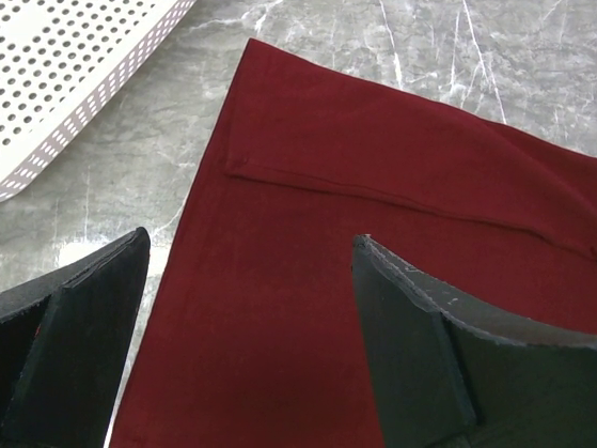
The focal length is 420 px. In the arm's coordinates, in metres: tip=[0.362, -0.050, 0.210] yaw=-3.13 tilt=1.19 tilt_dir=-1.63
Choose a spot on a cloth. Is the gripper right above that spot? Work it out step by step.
Cloth: at (323, 156)
Where the gripper would land: (212, 286)
Offset right in the picture ≈ 0.091 m
Offset up in the picture ≈ 0.116 m
Picture right, in the arm's axes = (cos(yaw), sin(yaw)) = (cos(-3.13), sin(-3.13)) = (-1.000, -0.012)
Picture up, in the arm's axes = (-sin(yaw), cos(yaw)) = (0.012, -1.000)
Move = offset right × picture right + offset up × picture up = 0.091 × (-1.000, -0.012) + 0.116 × (0.012, -1.000) = (-0.090, -0.117) m
New position = tip + move = (0.362, -0.050) + (-0.090, -0.117) = (0.272, -0.167) m
Distance to move = √((-0.090)² + (-0.117)²) = 0.148 m
Lined up (within 0.02 m)? 0.148 ≥ 0.02, so no
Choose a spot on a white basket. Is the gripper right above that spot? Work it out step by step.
White basket: at (43, 22)
Where the gripper would land: (212, 286)
Offset right in the picture ≈ -0.157 m
Offset up in the picture ≈ 0.217 m
Picture right, in the arm's axes = (cos(yaw), sin(yaw)) = (cos(-3.13), sin(-3.13)) = (-1.000, -0.012)
Picture up, in the arm's axes = (-sin(yaw), cos(yaw)) = (0.012, -1.000)
Move = offset right × picture right + offset up × picture up = -0.157 × (-1.000, -0.012) + 0.217 × (0.012, -1.000) = (0.160, -0.215) m
New position = tip + move = (0.362, -0.050) + (0.160, -0.215) = (0.522, -0.265) m
Distance to move = √(0.160² + (-0.215)²) = 0.268 m
Lined up (within 0.02 m)? 0.268 ≥ 0.02, so no
